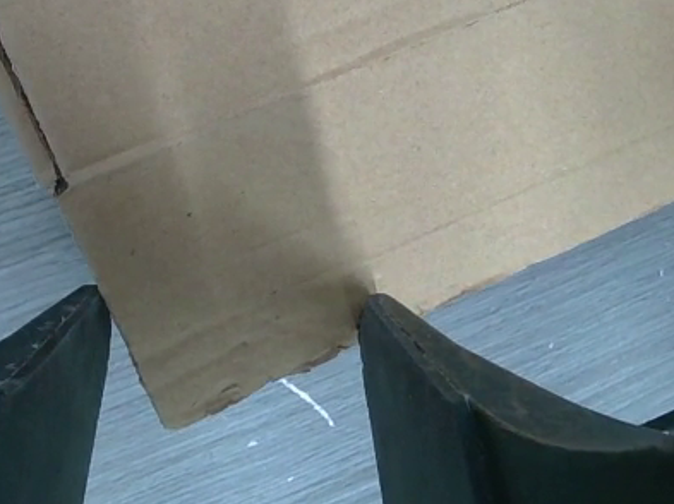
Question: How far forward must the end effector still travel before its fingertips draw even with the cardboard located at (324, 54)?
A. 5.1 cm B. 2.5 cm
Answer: B.

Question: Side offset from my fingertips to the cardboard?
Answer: right: 1.9 cm

